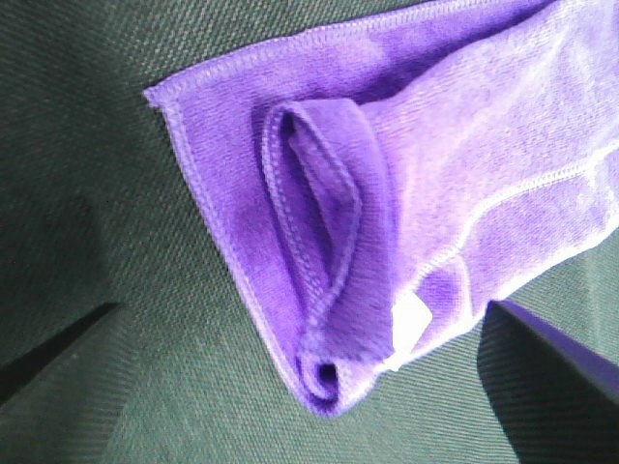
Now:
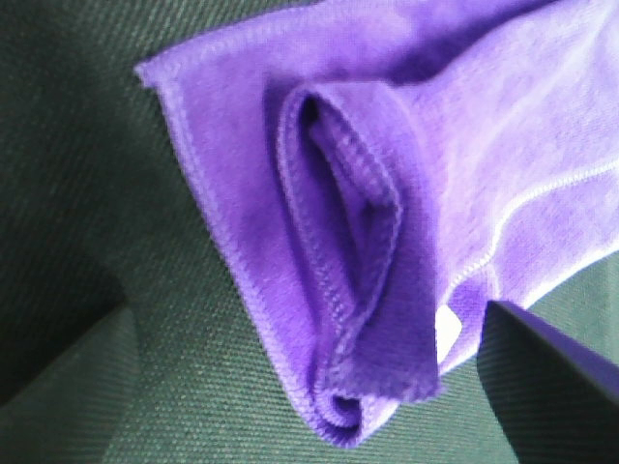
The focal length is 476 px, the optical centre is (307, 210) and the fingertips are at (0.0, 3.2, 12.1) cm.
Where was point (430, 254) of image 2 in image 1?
[386, 240]
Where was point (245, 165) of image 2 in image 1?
[236, 170]
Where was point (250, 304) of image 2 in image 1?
[244, 288]
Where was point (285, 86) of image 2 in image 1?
[270, 103]
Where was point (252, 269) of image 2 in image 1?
[245, 258]
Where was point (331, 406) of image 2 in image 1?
[316, 381]
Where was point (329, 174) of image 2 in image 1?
[304, 176]
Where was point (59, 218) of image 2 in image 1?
[83, 213]
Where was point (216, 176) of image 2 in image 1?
[211, 179]
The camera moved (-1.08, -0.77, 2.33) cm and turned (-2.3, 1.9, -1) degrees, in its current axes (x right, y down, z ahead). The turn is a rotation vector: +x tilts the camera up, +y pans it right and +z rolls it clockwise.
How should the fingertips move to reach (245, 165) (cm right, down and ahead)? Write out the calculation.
Match in image 1: (236, 170)
Lens distortion: small
Corrected for the turn = (236, 170) rotated by (2.3, -1.9, 1) degrees = (220, 149)
Shift in x = 220 - 245 = -25 px
Pixels from centre = 220 - 307 = -87 px
Depth = (focal length * move right - pixels from centre * move ahead) / shift = (476 * (-1.08) - (-87) * 2.33) / (-25) = (-514.08 - (-202.71)) / (-25) = -311.37 / (-25) = 12.5 cm
Right of the camera = (x - centre x) * depth / focal length = (245 - 307) * 12.5 / 476 = -1.6 cm
Down from the camera = (y - centre y) * depth / focal length = (165 - 210) * 12.5 / 476 = -1.2 cm
From the fingertips = (right, down, depth) - fingertips = (-1.6, -1.2, 12.5) - (0.0, 3.2, 12.1) = (-1.6, -4.4, 0.4) cm
Between the fingers? no
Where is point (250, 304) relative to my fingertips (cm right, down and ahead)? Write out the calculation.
Match in image 1: (244, 288)
Lens distortion: small
Corrected for the turn = (244, 288) rotated by (2.3, -1.9, 1) degrees = (227, 268)
Shift in y = 268 - 304 = -36 px
Pixels from centre = 268 - 210 = 58 px
Depth = (focal length * move down - pixels from centre * move ahead) / shift = (476 * (-0.77) - 58 * 2.33) / (-36) = (-366.52 - 135.14) / (-36) = -501.66 / (-36) = 13.9 cm
Right of the camera = (x - centre x) * depth / focal length = (250 - 307) * 13.9 / 476 = -1.7 cm
Down from the camera = (y - centre y) * depth / focal length = (304 - 210) * 13.9 / 476 = 2.7 cm
From the fingertips = (right, down, depth) - fingertips = (-1.7, 2.7, 13.9) - (0.0, 3.2, 12.1) = (-1.7, -0.5, 1.8) cm
Between the fingers? no
